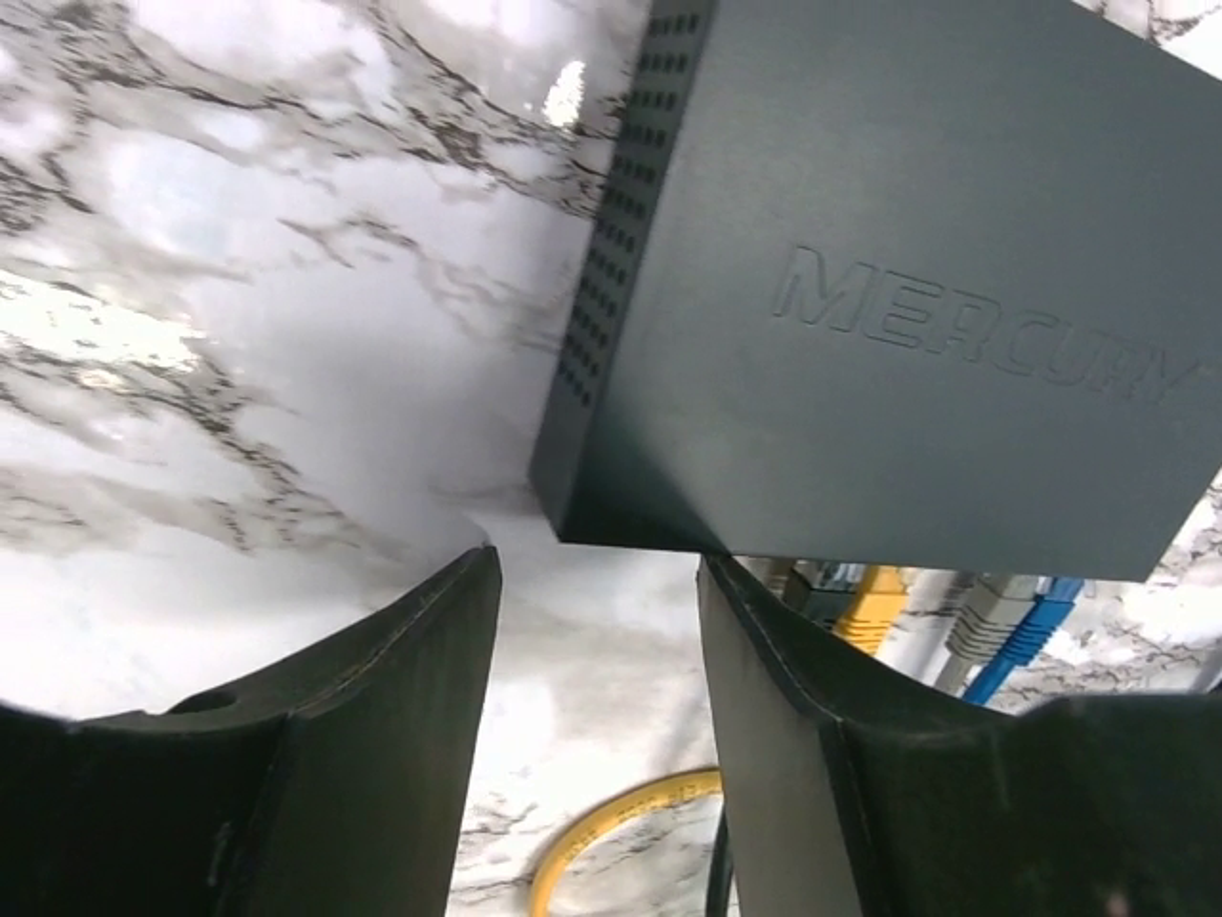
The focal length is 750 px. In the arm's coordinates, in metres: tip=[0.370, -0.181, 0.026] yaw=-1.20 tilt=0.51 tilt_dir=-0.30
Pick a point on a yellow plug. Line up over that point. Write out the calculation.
Yellow plug: pixel (863, 625)
Going straight down, the gripper lands at: (571, 539)
Error right in the image ≈ 0.063 m
Error up in the image ≈ -0.026 m
Image right, in the arm's axes = (cos(yaw), sin(yaw)) = (cos(-1.20), sin(-1.20)) = (0.362, -0.932)
Image up, in the arm's axes = (-sin(yaw), cos(yaw)) = (0.932, 0.362)
Move = error right · image right + error up · image up = 0.063 · (0.362, -0.932) + (-0.026) · (0.932, 0.362) = (-0.001, -0.068) m
New position = tip + move = (0.370, -0.181) + (-0.001, -0.068) = (0.369, -0.249) m
Distance to move = √((-0.001)² + (-0.068)²) = 0.068 m
Lined up before the move (within 0.02 m)? 0.068 ≥ 0.02, so no
